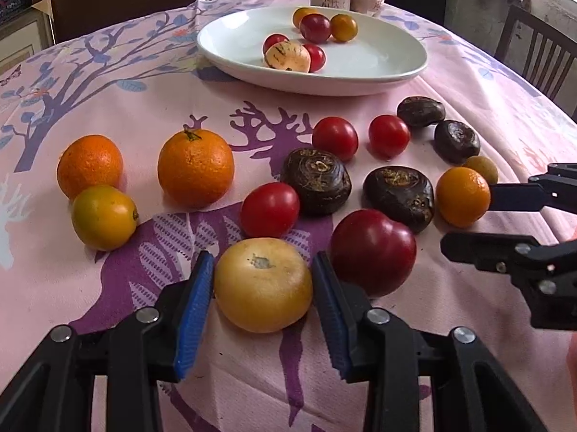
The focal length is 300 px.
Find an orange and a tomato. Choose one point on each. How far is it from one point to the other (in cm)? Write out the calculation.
Orange: at (195, 165), depth: about 14.9 cm
Tomato: at (270, 208), depth: about 14.2 cm
Offset across the image: about 4.4 cm
Depth offset = 14.9 - 14.2 = 0.7 cm
Straight-line distance = sqrt(offset across the image^2 + depth offset^2) = sqrt(4.4^2 + 0.7^2) = 4.5 cm
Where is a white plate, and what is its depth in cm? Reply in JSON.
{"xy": [382, 56], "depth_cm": 30.5}
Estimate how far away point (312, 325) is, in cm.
12.3
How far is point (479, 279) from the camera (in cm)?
12.8
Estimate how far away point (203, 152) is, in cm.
15.2
